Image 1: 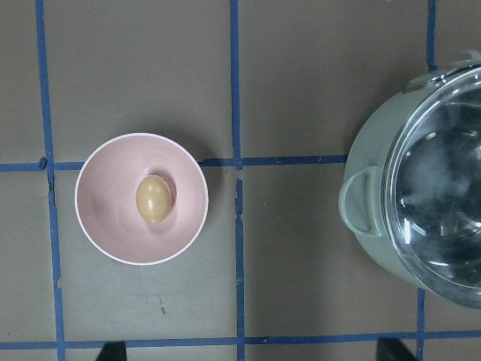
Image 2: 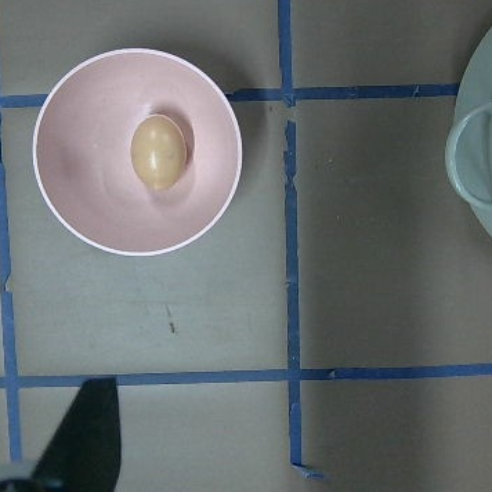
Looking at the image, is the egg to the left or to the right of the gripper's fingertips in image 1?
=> left
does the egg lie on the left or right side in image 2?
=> left
